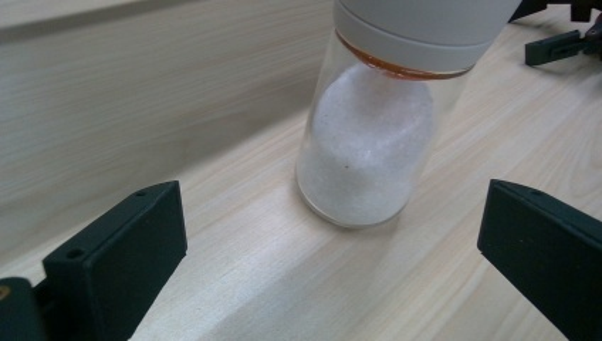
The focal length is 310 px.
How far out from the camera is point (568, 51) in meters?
0.24

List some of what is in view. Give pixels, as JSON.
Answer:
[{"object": "jar", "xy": [365, 142]}, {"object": "chunky white cap", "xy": [418, 29]}]

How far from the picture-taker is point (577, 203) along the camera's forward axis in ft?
0.55

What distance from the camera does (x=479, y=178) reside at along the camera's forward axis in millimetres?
174

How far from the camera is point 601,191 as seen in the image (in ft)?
0.58
